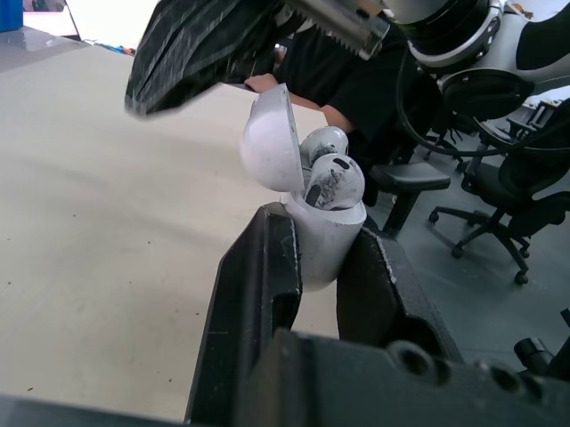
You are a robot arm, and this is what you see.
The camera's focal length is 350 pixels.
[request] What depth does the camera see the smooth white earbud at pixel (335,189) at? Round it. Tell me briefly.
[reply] The smooth white earbud at pixel (335,189) sits 8 cm from the camera.
